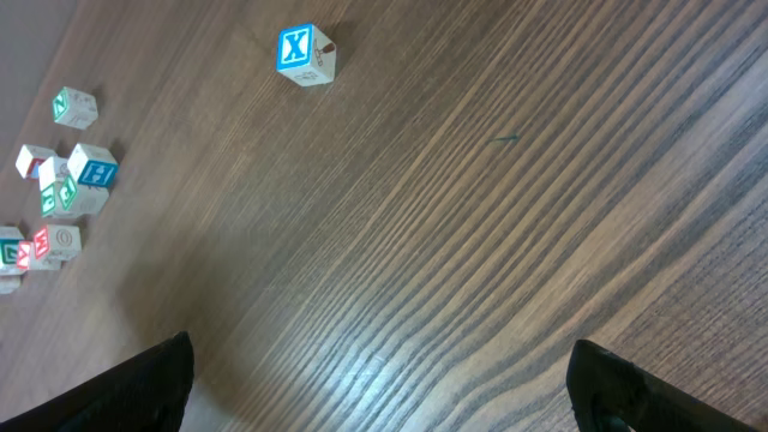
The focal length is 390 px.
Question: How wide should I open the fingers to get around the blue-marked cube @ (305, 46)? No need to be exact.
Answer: Around 0.04m.

